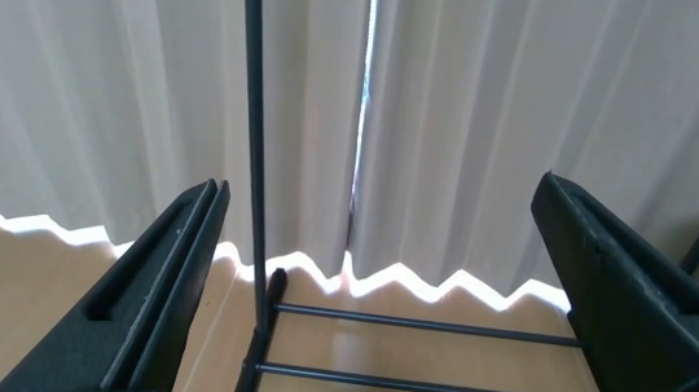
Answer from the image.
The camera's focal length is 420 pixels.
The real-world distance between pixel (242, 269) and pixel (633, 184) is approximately 36 inches.
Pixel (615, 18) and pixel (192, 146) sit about 33 inches from each other.
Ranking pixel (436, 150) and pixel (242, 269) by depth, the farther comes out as pixel (242, 269).
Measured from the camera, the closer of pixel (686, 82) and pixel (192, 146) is pixel (686, 82).
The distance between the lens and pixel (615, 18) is 28 inches.
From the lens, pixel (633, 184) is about 34 inches away.
